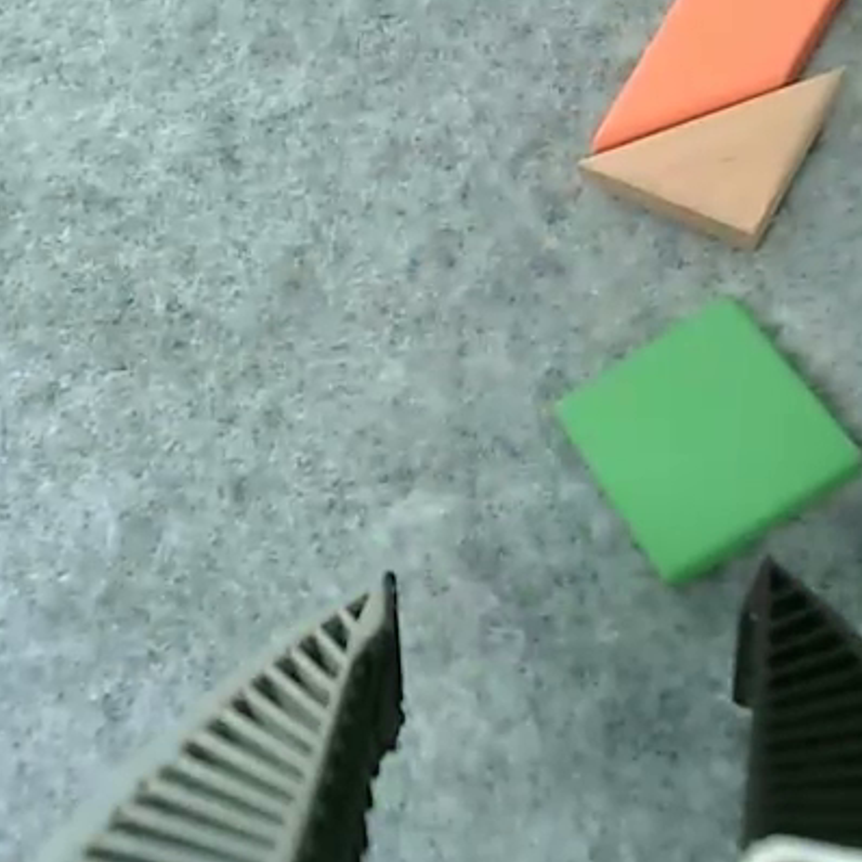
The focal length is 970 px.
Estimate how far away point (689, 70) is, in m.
0.164
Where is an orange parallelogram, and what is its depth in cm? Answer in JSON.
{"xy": [737, 27], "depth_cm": 16.3}
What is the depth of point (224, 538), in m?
0.171
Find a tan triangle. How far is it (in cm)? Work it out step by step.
Pixel: (722, 152)
Opposite edges: (709, 115), (755, 246)
Size in the image = √((755 - 709)² + (246 - 115)²) = 139 px
Real size ≈ 2.4 cm
Depth = focal length · real size / size in the image = 970 · 2.4 / 139 = 16.7 cm
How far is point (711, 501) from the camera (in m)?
0.147
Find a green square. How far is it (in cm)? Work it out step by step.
Pixel: (711, 438)
Opposite edges: (611, 500), (801, 374)
Size in the image = √((801 - 611)² + (500 - 374)²) = 228 px
Real size ≈ 3.5 cm
Depth = focal length · real size / size in the image = 970 · 3.5 / 228 = 14.9 cm
